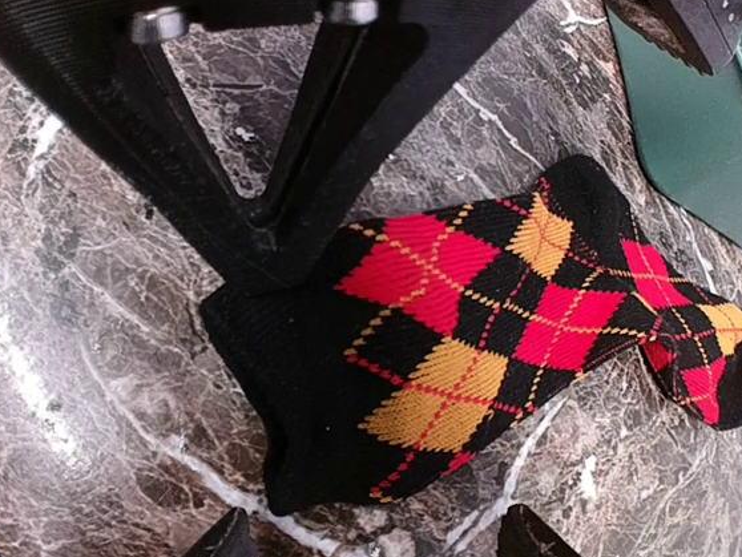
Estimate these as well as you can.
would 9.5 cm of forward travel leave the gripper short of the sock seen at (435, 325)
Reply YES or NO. NO
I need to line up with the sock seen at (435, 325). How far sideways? From here, 1.5 cm right.
